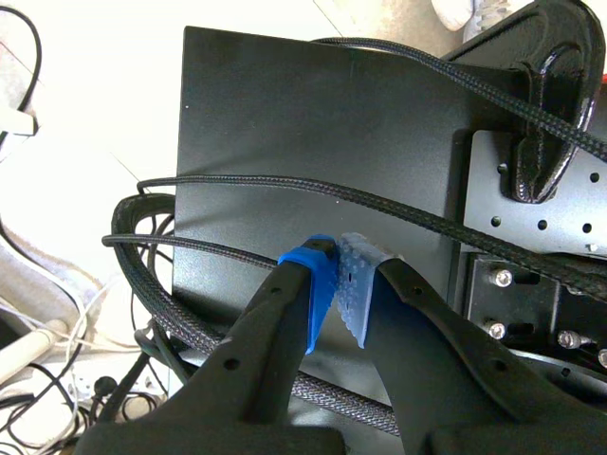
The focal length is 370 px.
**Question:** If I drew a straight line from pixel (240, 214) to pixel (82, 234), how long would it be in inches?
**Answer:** Approximately 28.9 inches.

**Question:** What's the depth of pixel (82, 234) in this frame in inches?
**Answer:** Maybe 31.0 inches.

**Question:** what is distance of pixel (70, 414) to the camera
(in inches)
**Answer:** Pixel (70, 414) sits about 31.5 inches away.

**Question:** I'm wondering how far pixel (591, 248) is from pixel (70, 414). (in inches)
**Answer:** About 38.4 inches, straight-line.

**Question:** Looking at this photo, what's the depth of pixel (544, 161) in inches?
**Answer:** Approximately 7.2 inches.

